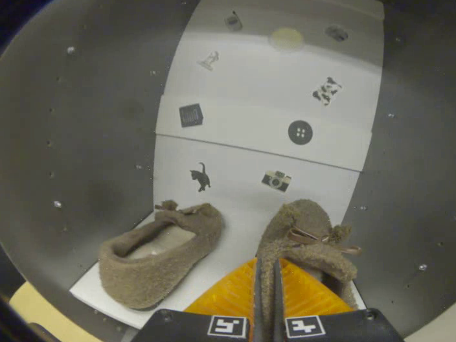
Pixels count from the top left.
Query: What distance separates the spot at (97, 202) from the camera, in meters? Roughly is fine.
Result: The spot at (97, 202) sits about 0.22 meters away.
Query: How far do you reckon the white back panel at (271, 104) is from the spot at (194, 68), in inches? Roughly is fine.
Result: 6 inches
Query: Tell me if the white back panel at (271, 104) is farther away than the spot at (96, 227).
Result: Yes.
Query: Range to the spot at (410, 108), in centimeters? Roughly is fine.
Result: Its depth is about 17 centimeters.
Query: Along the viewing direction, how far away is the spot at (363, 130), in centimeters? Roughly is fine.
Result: Looks like 27 centimeters.
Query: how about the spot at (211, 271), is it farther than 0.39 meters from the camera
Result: No.
